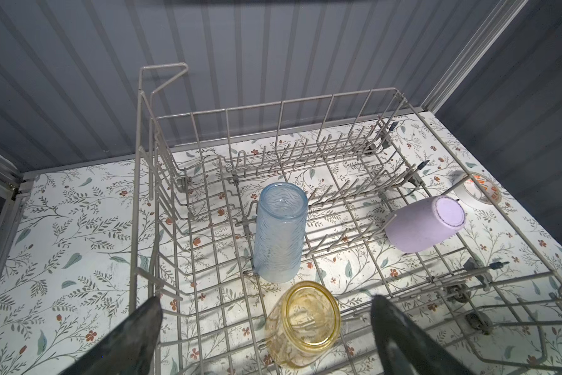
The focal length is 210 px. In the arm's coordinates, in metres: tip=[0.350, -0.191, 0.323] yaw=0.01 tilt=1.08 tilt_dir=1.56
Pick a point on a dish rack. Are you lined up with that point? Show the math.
Dish rack: pixel (195, 236)
Spot straight below the gripper: (254, 337)
Gap right in the picture ≈ -0.122 m
Gap up in the picture ≈ 0.160 m
Picture right, in the arm's axes = (cos(yaw), sin(yaw)) = (cos(0.01), sin(0.01)) = (1.000, 0.010)
Picture up, in the arm's axes = (-sin(yaw), cos(yaw)) = (-0.010, 1.000)
Move = gap right · picture right + gap up · picture up = -0.122 · (1.000, 0.010) + 0.160 · (-0.010, 1.000) = (-0.124, 0.159) m
New position = tip + move = (0.350, -0.191) + (-0.124, 0.159) = (0.226, -0.032) m
Distance to move = √((-0.124)² + 0.159²) = 0.202 m
Lined up (within 0.02 m)? 0.202 ≥ 0.02, so no
